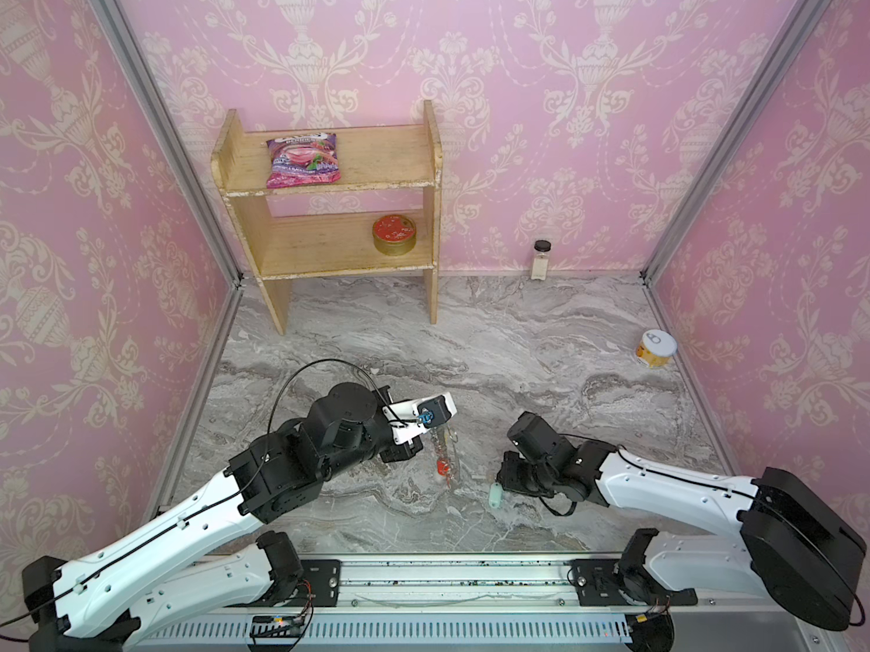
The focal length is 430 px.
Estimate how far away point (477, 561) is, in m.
0.781
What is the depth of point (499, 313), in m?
1.147
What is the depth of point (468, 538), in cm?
79.4
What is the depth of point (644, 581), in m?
0.642
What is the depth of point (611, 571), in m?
0.753
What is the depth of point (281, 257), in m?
0.973
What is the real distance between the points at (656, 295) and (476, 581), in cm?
92.8
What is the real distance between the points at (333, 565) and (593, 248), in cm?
100.1
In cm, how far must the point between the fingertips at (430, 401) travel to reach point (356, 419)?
21.4
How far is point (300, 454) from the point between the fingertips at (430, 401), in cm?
22.2
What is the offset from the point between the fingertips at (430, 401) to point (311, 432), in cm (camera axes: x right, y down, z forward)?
-13.7, -0.2, -18.3
